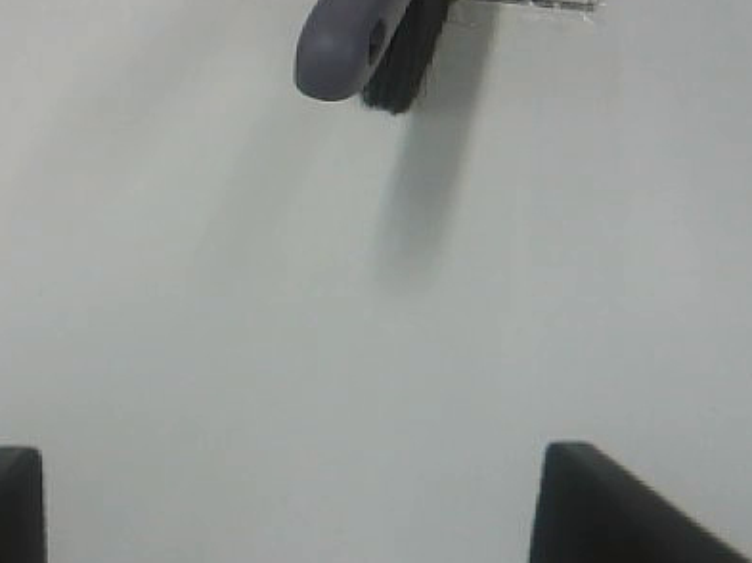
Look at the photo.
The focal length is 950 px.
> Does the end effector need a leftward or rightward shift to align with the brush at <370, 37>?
right
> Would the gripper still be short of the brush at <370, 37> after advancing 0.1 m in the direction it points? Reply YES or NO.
YES
